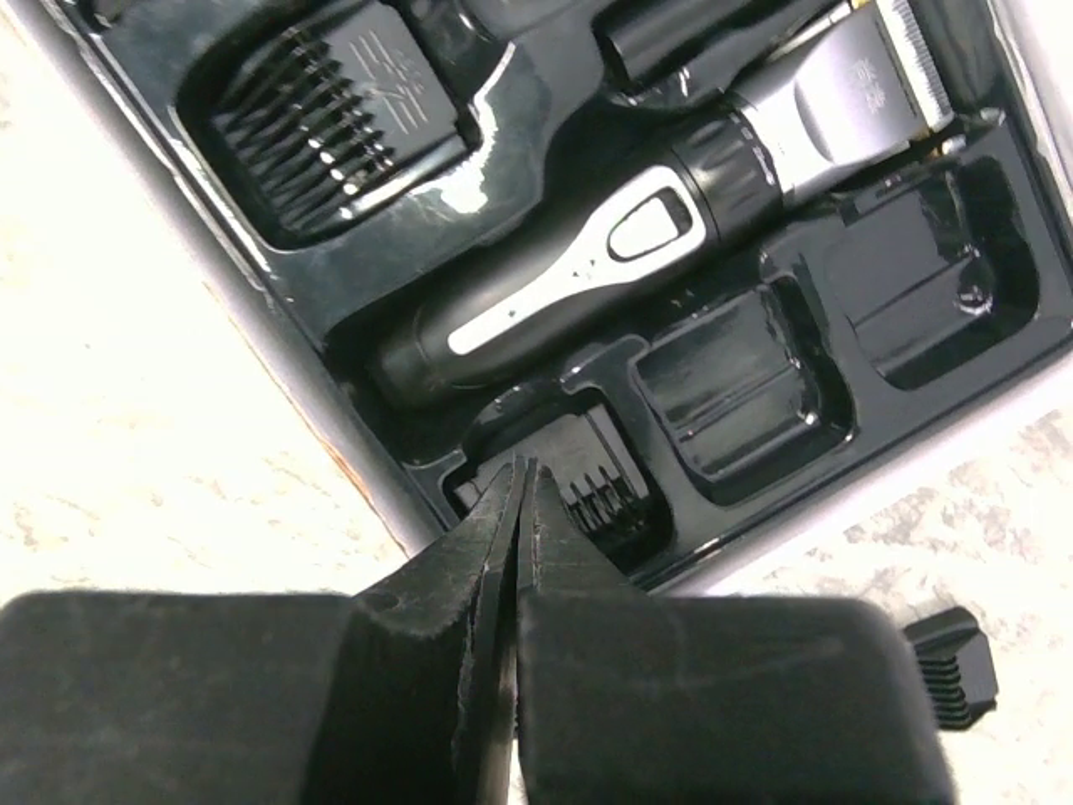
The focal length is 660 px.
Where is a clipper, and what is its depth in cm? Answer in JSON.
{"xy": [850, 91], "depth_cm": 17.4}
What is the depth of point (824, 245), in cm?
17.8
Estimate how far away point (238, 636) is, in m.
0.033
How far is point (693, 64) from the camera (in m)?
0.164
